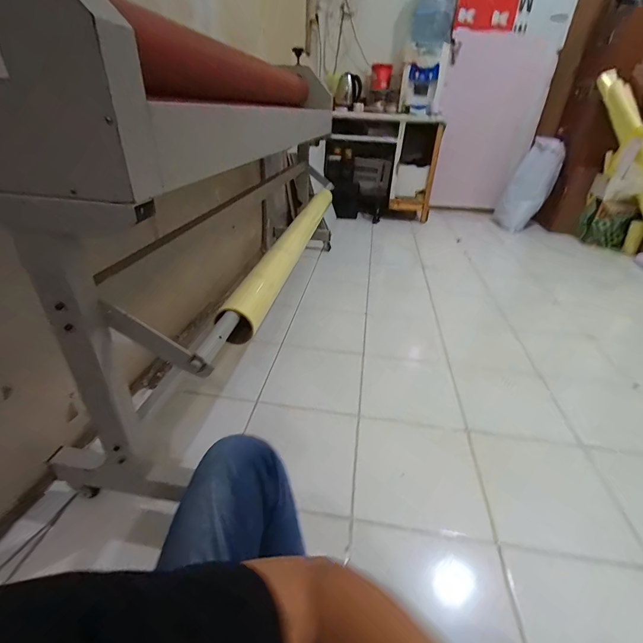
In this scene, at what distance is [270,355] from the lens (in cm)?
124.6

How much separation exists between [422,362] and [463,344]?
0.224 metres

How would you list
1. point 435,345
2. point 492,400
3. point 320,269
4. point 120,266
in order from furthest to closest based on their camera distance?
point 320,269 > point 435,345 > point 492,400 > point 120,266

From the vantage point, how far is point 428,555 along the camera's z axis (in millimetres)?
713

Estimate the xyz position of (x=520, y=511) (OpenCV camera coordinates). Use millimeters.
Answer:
(521, 496, 916)

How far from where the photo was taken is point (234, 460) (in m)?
0.506

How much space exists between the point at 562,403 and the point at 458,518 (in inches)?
24.38

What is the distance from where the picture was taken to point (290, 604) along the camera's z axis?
0.273 m

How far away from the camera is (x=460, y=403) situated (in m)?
1.165

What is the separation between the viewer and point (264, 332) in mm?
1343

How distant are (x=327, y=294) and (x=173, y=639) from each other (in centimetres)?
146.5

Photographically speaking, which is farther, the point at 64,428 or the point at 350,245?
the point at 350,245

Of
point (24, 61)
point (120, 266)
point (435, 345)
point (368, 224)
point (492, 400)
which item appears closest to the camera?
point (24, 61)

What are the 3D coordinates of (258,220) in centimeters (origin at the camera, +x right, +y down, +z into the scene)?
(-35.0, -56.5, 195.4)

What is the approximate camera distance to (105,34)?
329 mm

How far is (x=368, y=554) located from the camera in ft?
2.396

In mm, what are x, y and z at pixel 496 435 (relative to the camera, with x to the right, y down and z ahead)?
(525, 342, 1048)

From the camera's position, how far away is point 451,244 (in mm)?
2422

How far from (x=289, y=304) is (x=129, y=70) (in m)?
1.214

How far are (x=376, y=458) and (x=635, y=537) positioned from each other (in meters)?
0.586

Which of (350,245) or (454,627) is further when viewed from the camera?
(350,245)

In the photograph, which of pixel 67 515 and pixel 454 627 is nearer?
pixel 454 627

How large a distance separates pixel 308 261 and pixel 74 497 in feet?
5.374
